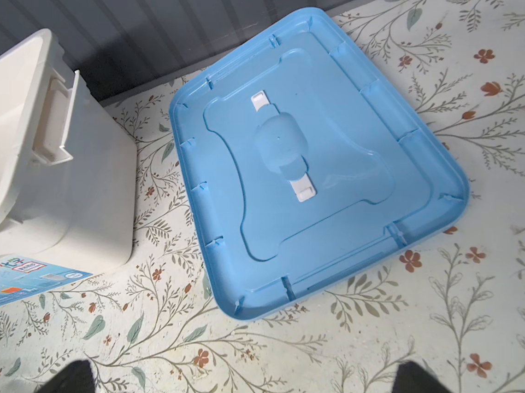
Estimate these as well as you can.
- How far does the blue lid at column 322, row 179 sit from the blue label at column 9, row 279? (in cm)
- Roughly 36.7 cm
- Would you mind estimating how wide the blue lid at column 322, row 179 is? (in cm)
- Roughly 25.2 cm
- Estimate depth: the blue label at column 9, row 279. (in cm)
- Roughly 35.7 cm
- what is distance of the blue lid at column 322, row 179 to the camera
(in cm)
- Roughly 31.8 cm
